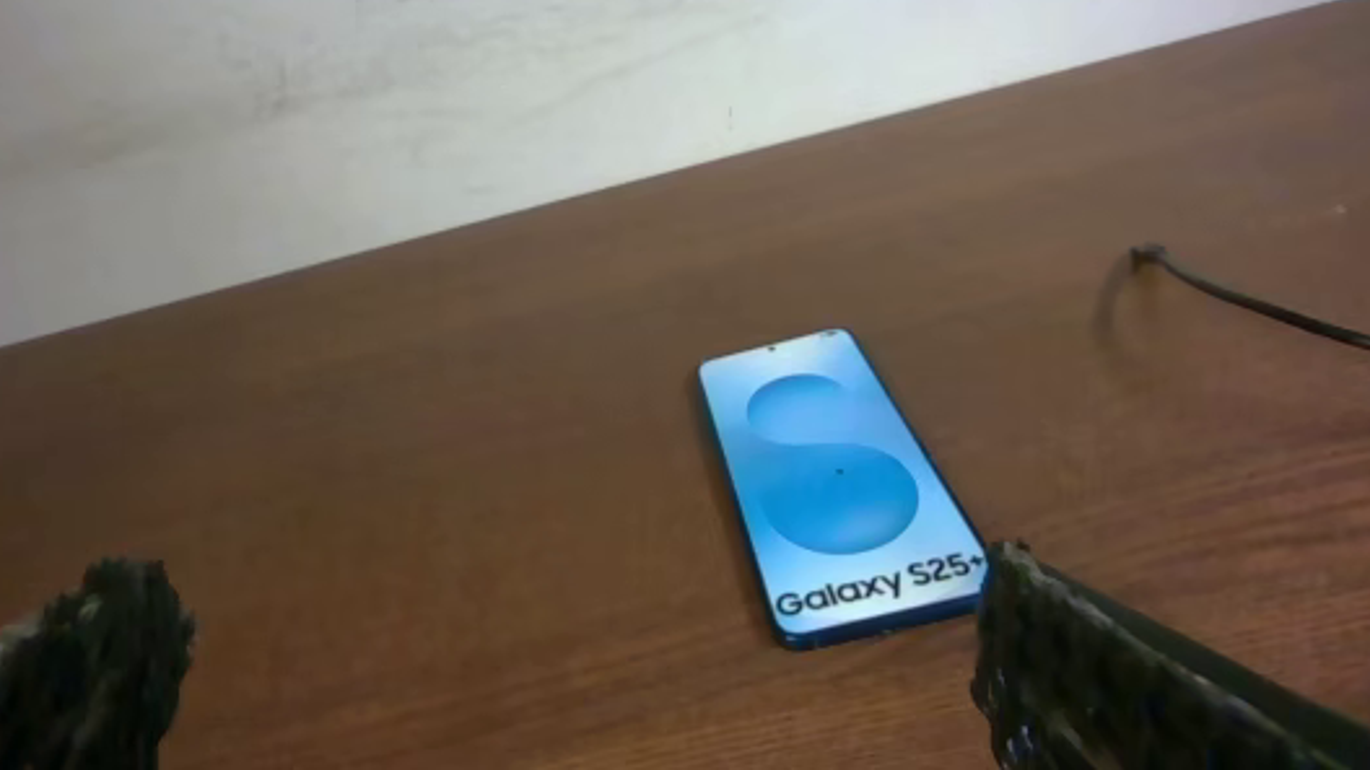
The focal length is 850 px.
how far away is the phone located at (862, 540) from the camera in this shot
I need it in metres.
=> 0.292
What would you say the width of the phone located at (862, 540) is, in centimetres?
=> 7.4
